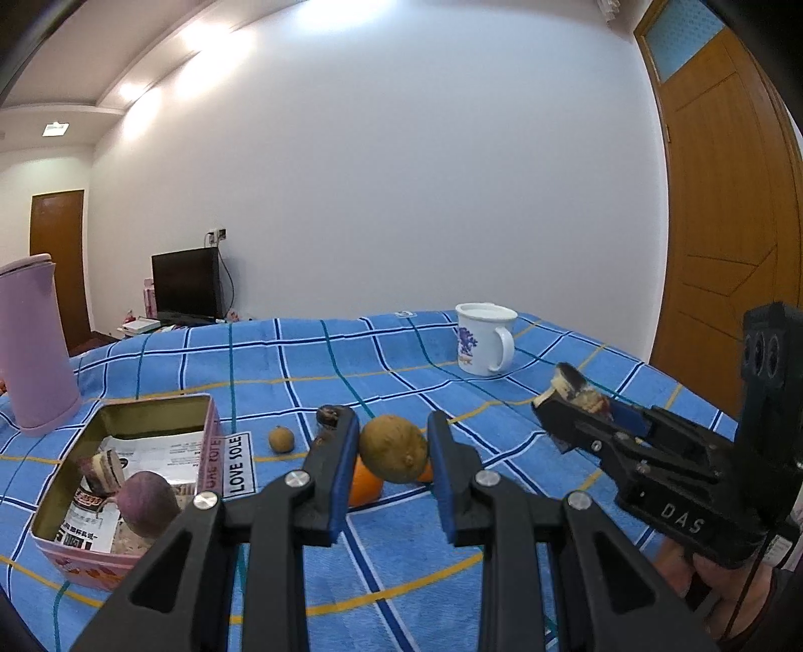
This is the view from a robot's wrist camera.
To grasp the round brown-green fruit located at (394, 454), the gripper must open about 3cm.
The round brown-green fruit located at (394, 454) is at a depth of 11cm.
